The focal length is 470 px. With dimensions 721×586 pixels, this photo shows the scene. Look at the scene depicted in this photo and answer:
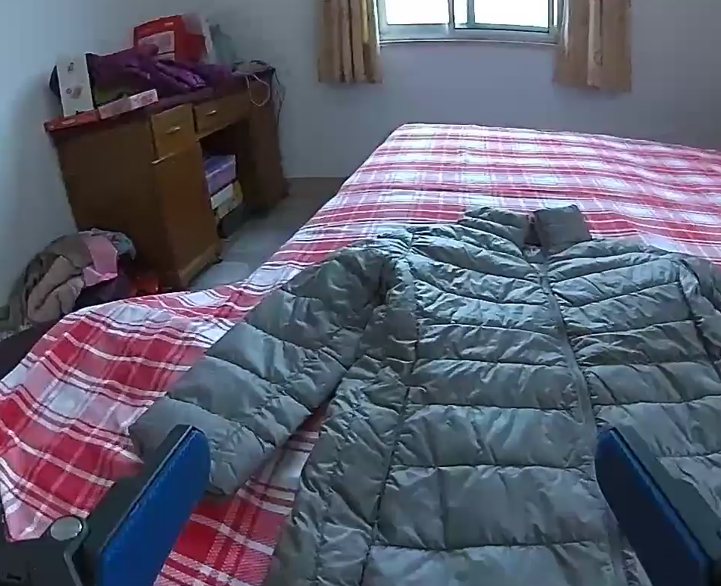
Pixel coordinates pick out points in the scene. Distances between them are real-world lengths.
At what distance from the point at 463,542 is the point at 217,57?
2.621 m

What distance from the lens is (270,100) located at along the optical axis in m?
2.369

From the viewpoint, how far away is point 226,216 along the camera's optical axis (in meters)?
2.234

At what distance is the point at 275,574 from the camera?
0.275m

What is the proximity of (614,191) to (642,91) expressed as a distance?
5.069 feet

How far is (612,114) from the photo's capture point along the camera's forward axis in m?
2.047

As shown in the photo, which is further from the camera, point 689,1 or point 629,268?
point 689,1

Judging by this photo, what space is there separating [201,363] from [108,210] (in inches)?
62.45

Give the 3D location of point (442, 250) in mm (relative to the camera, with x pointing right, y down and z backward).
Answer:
(111, -57, -629)

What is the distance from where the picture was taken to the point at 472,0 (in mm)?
2036

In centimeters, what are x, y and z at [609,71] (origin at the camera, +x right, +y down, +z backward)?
(119.1, -109.3, -185.9)

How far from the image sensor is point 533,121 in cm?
221.1

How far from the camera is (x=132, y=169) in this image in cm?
159.1

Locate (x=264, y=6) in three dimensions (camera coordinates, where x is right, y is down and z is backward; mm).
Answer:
(-565, -1587, -2214)

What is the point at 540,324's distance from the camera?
1.641 ft

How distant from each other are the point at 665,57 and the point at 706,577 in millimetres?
2593

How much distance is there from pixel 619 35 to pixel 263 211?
2.087 meters

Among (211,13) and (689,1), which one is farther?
(211,13)

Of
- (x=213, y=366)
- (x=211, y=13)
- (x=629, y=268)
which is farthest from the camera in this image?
(x=211, y=13)

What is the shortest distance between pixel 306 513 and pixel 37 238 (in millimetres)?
1867

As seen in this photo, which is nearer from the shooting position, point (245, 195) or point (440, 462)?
point (440, 462)

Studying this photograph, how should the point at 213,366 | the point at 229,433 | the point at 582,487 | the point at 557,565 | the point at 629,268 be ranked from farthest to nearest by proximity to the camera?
the point at 629,268 → the point at 213,366 → the point at 229,433 → the point at 582,487 → the point at 557,565

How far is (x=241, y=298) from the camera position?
652mm
